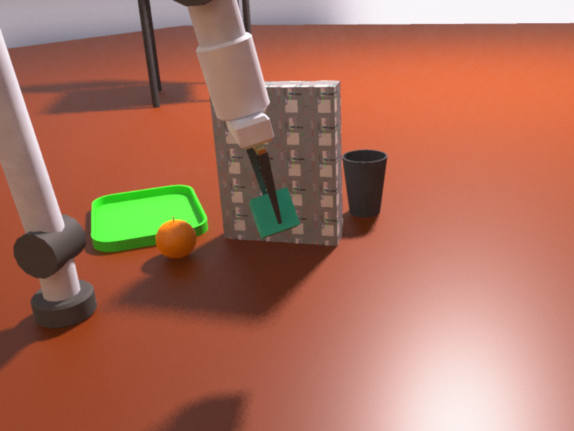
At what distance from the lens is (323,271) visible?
907 mm

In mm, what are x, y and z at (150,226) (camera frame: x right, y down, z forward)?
(-265, 22, 1109)

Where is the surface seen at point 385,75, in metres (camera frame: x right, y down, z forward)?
(0.457, -0.650, 2.651)

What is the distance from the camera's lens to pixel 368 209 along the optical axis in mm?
1093

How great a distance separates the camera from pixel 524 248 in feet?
3.102

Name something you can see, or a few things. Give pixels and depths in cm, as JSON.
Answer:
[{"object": "tray", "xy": [143, 216], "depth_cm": 116.0}, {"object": "box", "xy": [293, 164], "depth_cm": 95.3}, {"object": "block", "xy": [268, 215], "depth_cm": 66.8}, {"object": "cup", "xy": [364, 181], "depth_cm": 106.5}]

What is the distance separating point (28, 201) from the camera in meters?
0.741

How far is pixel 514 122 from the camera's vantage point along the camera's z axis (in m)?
1.714

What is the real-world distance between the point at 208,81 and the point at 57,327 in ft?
1.390

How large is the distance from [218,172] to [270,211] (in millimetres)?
349

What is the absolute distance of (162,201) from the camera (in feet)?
4.054

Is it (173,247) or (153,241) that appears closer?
(173,247)

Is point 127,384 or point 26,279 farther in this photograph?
point 26,279

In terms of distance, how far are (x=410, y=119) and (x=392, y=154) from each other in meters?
0.387

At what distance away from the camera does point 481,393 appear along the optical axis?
0.628 meters

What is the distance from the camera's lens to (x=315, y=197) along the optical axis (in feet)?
3.168

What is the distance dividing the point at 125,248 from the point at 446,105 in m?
1.353

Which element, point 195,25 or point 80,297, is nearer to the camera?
point 195,25
